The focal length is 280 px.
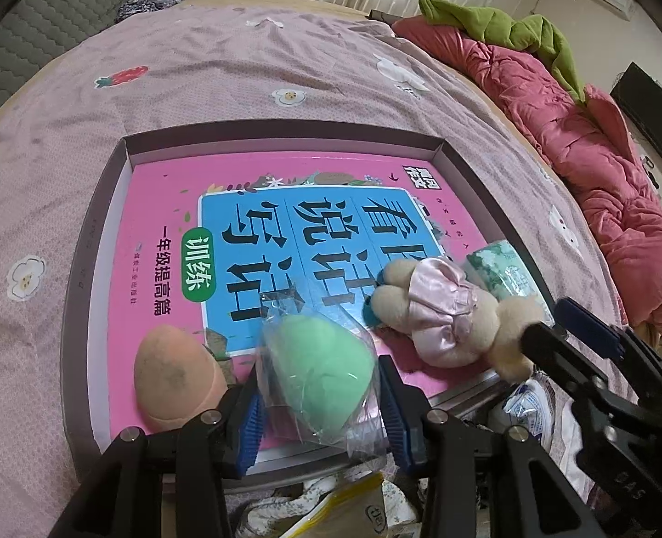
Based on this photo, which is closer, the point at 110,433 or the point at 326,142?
the point at 110,433

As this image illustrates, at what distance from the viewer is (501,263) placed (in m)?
0.169

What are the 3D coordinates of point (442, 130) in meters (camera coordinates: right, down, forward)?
(0.139, -0.176, 0.304)

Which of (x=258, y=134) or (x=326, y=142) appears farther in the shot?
(x=326, y=142)

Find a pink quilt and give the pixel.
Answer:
(605, 176)

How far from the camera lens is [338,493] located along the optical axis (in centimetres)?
8.2

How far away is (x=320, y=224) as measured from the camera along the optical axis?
0.602 ft

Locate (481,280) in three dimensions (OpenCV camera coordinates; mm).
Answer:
(95, 6, 161)

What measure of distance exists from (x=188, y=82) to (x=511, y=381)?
394mm

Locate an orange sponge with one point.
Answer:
(173, 378)

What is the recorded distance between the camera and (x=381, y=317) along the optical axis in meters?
0.148

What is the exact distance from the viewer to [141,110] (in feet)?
0.667

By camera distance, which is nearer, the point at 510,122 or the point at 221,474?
the point at 221,474

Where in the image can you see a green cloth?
[513,24]

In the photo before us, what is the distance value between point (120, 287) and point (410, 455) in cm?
15.8

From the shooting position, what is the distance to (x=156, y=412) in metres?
0.078

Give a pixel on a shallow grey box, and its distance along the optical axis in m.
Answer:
(95, 249), 0.119 m

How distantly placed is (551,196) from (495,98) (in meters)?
0.473

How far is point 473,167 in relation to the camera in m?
0.295

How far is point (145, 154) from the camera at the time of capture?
172 millimetres

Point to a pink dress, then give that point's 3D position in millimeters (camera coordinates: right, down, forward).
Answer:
(440, 309), at (55, 20, 134)

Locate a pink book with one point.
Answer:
(160, 217)

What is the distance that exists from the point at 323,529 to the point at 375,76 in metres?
0.487
